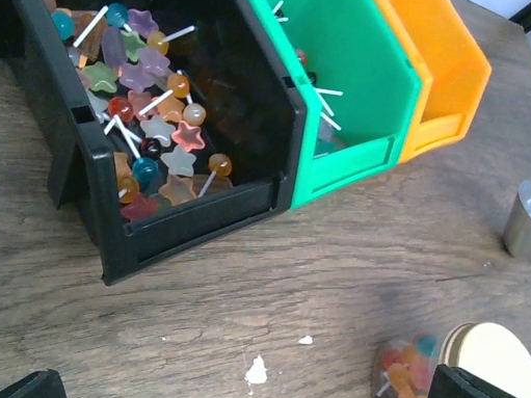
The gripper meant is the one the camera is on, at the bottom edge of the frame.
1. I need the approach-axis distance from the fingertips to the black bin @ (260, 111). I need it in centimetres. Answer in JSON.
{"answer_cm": 17.1}
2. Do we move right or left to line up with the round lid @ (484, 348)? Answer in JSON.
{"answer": "right"}
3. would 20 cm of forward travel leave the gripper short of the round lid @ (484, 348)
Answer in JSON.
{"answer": false}
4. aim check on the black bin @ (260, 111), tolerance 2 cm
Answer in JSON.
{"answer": false}
